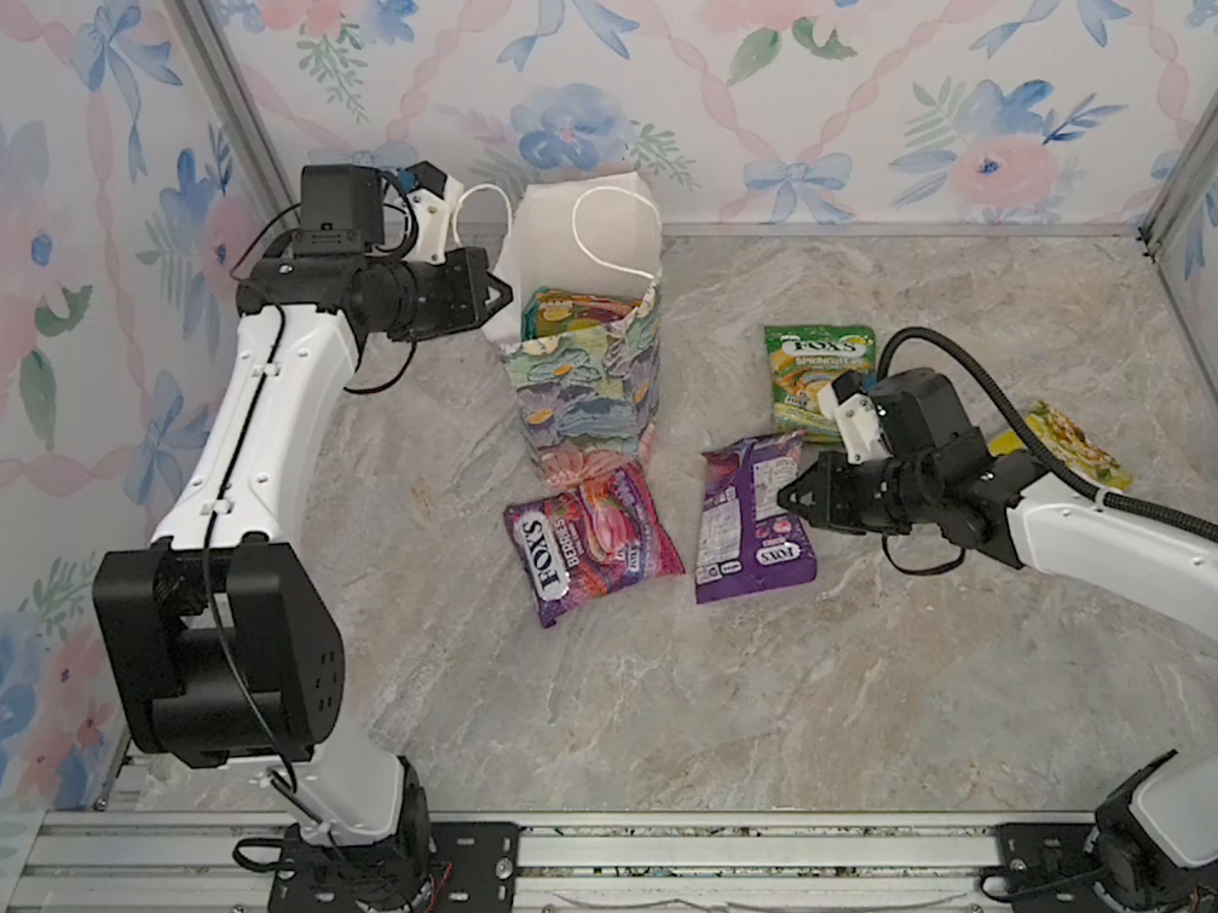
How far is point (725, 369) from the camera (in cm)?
108.9
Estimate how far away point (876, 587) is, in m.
0.916
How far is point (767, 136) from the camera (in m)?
1.162
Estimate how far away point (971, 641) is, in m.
0.883
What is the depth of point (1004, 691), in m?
0.853
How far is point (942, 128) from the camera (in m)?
1.149
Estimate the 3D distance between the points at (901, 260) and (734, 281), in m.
0.226
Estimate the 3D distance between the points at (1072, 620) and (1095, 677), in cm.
5.4
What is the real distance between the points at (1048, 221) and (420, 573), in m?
0.949
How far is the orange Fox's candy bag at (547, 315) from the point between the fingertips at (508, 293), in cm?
13.4
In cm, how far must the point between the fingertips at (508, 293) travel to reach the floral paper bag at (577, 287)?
16.4
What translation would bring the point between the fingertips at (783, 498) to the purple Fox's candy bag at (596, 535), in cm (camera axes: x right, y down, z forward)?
-18.5, 4.2, 2.8
